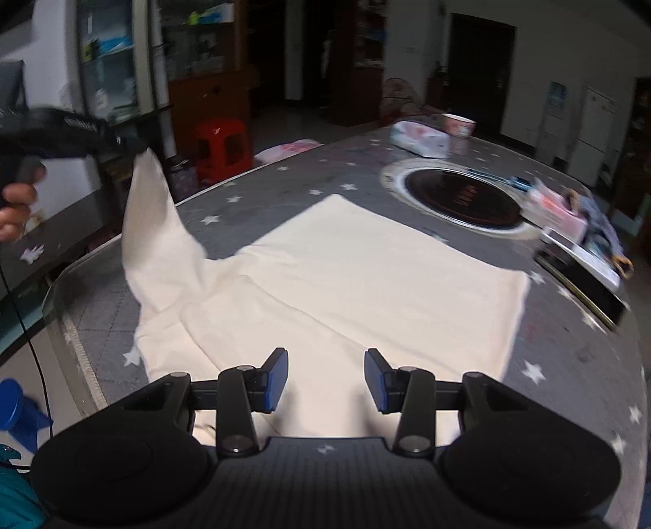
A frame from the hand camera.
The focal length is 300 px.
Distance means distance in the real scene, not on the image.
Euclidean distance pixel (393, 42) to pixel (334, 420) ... 451.5 cm.
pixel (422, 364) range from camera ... 21.9 cm.
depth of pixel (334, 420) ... 18.4 cm.
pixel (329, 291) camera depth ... 27.7 cm.
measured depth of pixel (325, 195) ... 43.9 cm.
